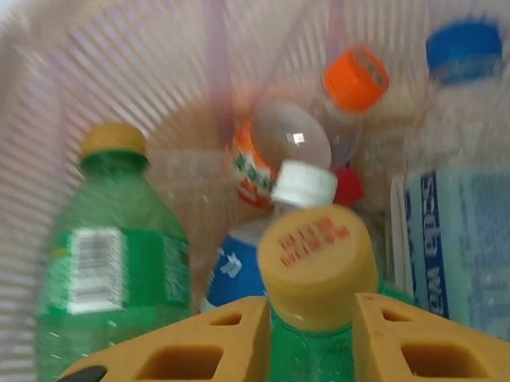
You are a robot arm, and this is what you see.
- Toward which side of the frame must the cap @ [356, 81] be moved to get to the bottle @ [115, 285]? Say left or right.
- left
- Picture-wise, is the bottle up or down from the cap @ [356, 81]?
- down
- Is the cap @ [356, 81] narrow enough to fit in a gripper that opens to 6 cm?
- yes
